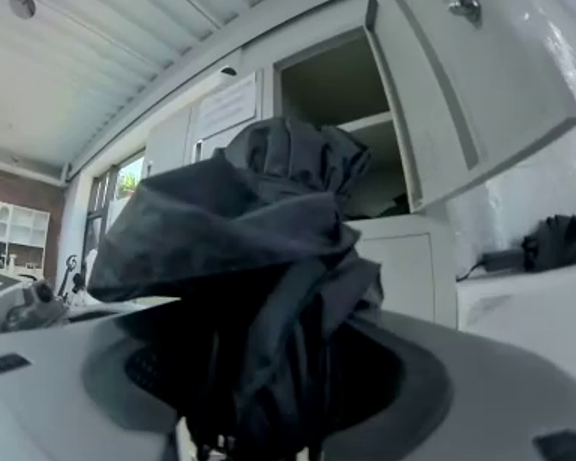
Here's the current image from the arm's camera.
Depth comparison of point 99,131 and point 189,17: the farther is point 99,131.
The depth of point 168,122 is 683 mm.
The camera's distance to point 456,195 comes out to 221 mm.
